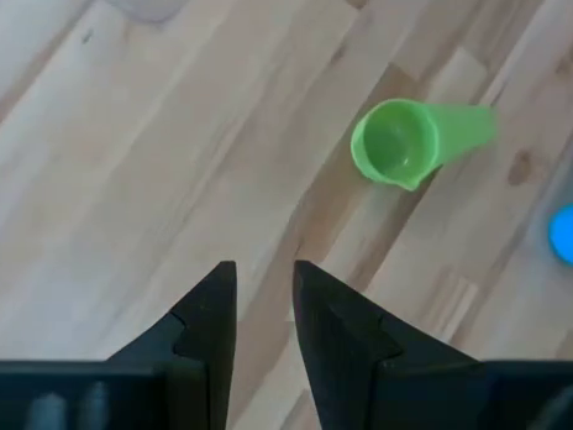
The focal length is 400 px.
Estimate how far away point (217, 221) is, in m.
0.319
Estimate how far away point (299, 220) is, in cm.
32.7
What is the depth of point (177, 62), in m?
0.318
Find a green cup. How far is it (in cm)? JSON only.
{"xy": [411, 135], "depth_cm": 32.0}
